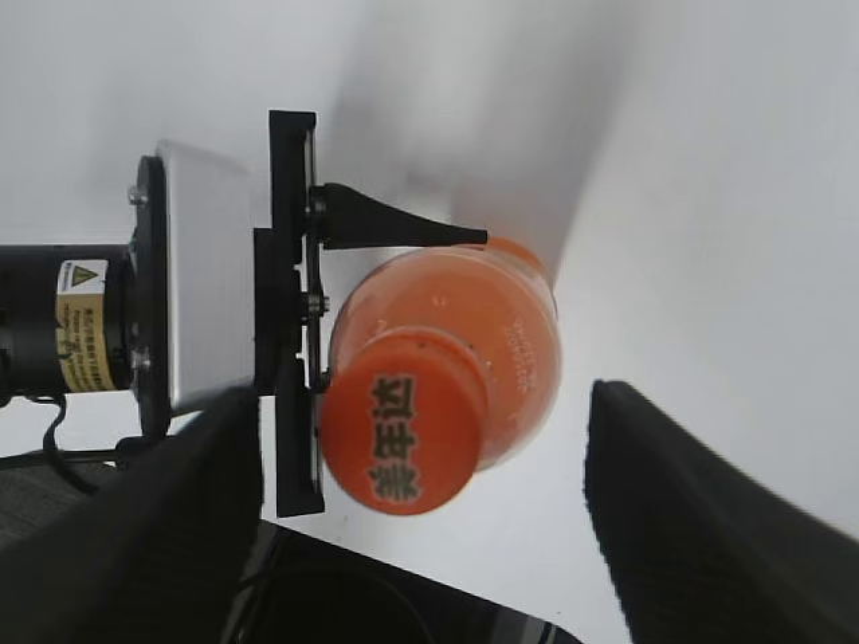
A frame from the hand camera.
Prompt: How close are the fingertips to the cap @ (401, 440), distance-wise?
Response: Something like 0.4 in.

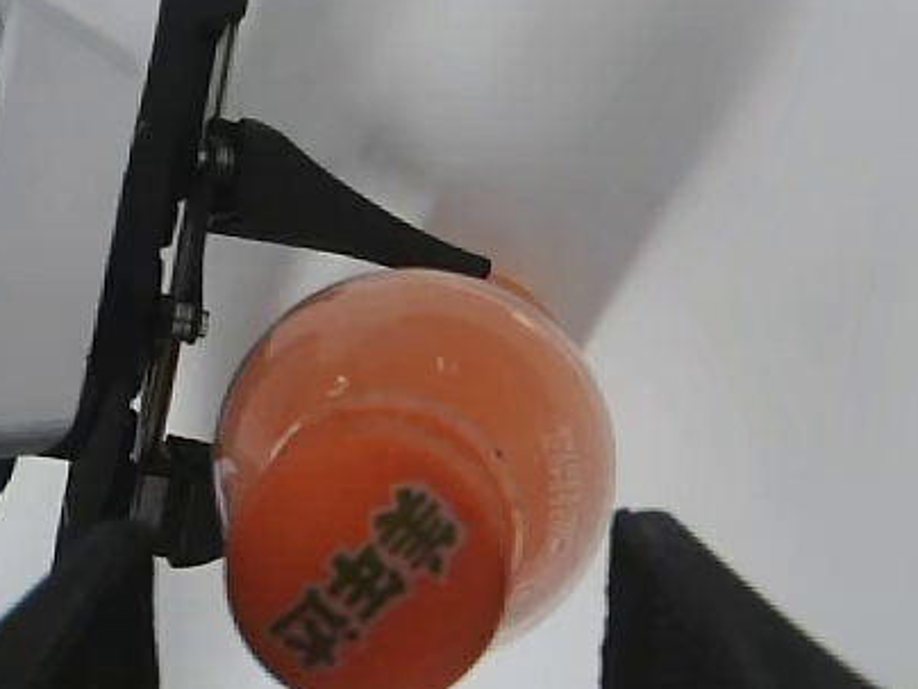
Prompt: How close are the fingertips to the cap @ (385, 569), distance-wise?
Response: Something like 0.5 in.

